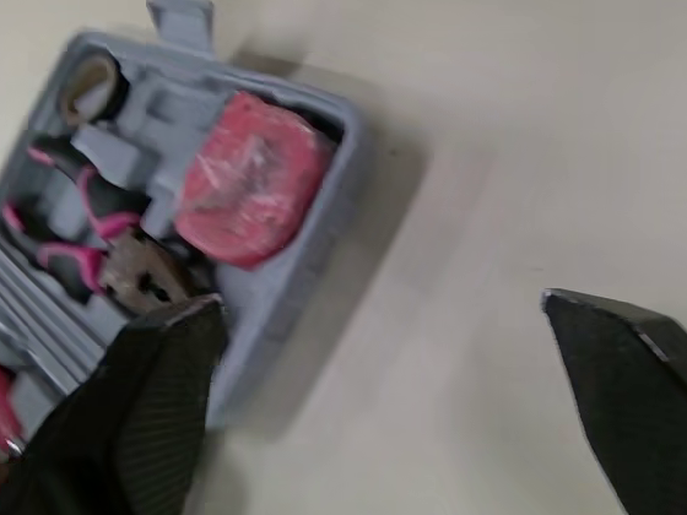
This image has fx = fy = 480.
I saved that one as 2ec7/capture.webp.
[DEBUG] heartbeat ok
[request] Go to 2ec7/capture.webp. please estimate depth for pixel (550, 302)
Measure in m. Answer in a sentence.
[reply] Seen from the camera, pixel (550, 302) lies at a depth of 0.098 m.
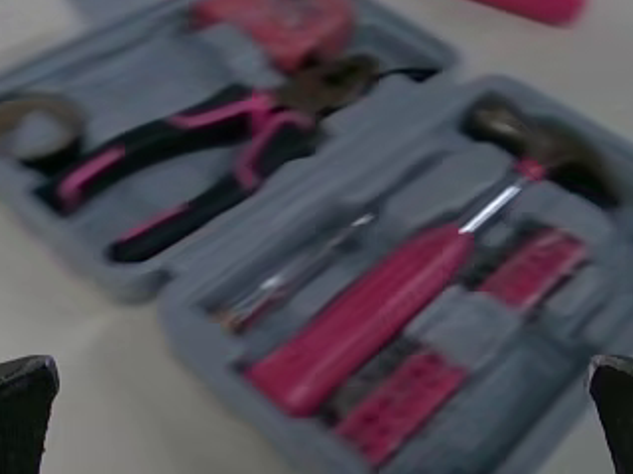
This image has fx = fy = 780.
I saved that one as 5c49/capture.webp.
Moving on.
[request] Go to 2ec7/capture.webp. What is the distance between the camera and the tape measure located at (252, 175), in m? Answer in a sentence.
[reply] Along the camera's viewing axis, the tape measure located at (252, 175) is 0.165 m out.
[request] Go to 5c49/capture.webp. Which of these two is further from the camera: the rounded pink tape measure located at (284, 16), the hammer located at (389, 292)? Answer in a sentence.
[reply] Of the rounded pink tape measure located at (284, 16) and the hammer located at (389, 292), the more distant from the viewpoint is the rounded pink tape measure.
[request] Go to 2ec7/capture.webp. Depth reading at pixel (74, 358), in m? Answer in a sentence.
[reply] The distance from the camera to pixel (74, 358) is 0.194 m.
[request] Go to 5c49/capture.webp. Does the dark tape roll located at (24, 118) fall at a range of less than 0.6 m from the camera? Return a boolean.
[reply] true
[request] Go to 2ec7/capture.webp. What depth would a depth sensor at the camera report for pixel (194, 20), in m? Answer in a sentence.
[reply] Looking through the camera, pixel (194, 20) is about 0.210 m away.
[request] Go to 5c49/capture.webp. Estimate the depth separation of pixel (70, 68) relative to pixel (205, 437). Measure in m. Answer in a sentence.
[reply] The additional distance from the camera to pixel (70, 68), beyond pixel (205, 437), is 0.102 m.
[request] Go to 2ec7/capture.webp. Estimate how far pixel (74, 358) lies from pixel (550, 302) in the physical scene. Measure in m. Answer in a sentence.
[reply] The distance separating pixel (550, 302) and pixel (74, 358) is roughly 0.182 m.
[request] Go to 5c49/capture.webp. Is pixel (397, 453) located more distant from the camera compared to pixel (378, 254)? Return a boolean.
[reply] false
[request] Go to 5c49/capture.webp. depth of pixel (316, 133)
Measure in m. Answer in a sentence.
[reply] The camera is separated from pixel (316, 133) by 0.318 m.
